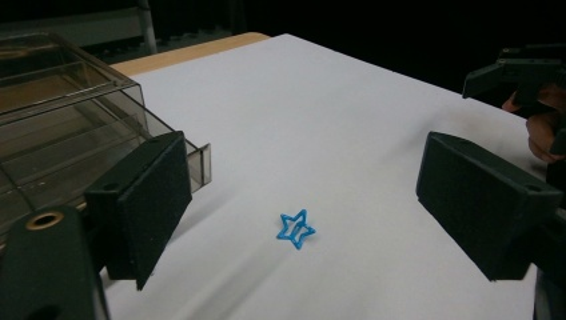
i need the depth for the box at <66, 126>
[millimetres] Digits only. 170
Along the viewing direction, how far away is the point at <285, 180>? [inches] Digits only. 11.2
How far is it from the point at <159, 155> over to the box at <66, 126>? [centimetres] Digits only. 13.1
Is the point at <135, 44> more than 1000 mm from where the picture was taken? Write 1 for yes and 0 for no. 1
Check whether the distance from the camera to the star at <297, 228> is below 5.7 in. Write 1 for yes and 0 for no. 0
